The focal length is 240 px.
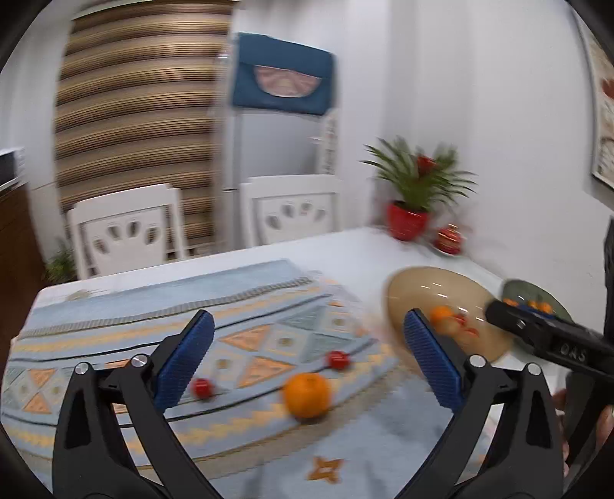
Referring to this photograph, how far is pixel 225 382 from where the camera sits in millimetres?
258

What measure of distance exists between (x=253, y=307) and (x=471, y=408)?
0.38 m

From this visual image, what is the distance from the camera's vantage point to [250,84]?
2.838 feet

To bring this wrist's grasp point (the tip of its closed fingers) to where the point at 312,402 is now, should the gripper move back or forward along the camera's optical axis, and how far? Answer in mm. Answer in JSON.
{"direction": "forward", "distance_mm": 83}

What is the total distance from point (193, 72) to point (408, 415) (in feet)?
6.42

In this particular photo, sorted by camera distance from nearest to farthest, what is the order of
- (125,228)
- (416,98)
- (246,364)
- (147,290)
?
(246,364)
(147,290)
(125,228)
(416,98)

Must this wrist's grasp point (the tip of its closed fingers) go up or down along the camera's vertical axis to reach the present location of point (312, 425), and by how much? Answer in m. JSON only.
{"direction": "down", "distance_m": 0.175}

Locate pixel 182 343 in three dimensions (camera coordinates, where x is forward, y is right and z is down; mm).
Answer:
(80, -50, 39)

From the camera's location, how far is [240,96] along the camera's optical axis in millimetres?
874

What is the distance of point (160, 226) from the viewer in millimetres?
582

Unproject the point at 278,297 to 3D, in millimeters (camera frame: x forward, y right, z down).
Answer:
(420, -51, 94)

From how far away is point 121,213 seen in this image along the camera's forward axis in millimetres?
506

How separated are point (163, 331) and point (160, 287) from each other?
0.464ft

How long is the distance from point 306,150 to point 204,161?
2.712 feet

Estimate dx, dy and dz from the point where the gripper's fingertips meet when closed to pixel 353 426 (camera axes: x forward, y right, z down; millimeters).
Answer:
(87, 55, 180)

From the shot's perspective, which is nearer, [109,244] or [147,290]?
[147,290]

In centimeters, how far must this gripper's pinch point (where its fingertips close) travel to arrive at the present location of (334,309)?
28.8

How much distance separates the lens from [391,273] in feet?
1.83

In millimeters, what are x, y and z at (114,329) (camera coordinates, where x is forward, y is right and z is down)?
(276, -317, 139)

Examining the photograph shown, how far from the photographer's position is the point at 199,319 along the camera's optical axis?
0.329 feet

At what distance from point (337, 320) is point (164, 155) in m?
1.62

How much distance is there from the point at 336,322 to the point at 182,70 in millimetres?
1796

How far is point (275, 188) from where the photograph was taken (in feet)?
2.31

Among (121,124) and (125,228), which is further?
(121,124)

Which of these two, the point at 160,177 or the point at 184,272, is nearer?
the point at 184,272

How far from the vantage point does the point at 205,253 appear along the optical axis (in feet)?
5.89

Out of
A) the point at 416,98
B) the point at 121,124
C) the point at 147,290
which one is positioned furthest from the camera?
the point at 121,124
